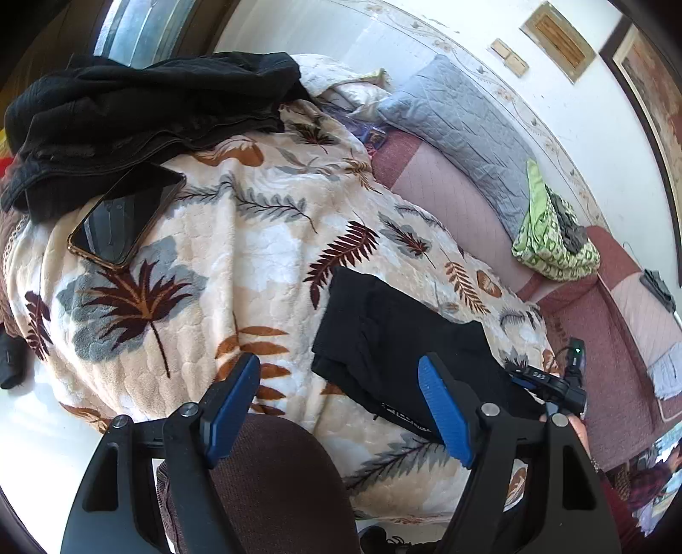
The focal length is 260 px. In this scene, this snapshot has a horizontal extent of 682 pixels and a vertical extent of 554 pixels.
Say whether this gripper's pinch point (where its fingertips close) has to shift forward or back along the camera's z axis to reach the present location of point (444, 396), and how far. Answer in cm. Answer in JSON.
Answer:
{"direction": "back", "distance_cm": 4.8}

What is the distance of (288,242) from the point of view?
299 mm

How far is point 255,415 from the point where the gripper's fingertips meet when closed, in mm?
107

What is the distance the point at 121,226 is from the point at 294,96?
0.653 m

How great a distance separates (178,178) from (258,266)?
0.157 metres

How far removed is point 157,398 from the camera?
155 mm

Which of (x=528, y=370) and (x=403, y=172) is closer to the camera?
(x=528, y=370)

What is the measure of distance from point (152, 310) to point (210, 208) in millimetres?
145

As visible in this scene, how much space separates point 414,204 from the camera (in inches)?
29.44

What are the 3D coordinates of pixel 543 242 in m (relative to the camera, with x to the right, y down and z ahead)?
(0.638, -0.136, 0.628)

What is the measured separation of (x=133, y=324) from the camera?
0.162 meters

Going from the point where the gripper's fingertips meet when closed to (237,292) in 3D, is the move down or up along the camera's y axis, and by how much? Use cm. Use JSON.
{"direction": "up", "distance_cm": 2.8}

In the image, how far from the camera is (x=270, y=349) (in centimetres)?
21.9

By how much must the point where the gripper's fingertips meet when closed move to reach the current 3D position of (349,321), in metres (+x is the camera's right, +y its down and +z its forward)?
(0.009, -0.002, 0.114)

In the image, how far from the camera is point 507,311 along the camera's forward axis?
0.641 m

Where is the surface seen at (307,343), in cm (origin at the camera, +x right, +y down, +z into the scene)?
(-3.1, 5.4, 24.3)

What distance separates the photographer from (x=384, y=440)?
0.748 ft

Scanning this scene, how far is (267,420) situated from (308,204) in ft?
0.938

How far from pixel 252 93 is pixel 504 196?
74.7cm

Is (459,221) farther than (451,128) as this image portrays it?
Yes

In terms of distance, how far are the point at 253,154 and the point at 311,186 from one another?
4.49 inches

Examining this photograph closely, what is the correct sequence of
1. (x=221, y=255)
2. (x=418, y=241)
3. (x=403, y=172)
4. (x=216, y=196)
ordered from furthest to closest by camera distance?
1. (x=403, y=172)
2. (x=418, y=241)
3. (x=216, y=196)
4. (x=221, y=255)

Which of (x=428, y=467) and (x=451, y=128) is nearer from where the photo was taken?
(x=428, y=467)

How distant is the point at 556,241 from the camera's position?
620 mm

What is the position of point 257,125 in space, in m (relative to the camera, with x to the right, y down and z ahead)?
(-0.157, -0.305, 0.416)

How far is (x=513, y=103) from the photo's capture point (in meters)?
0.663

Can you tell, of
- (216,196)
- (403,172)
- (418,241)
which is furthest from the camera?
(403,172)
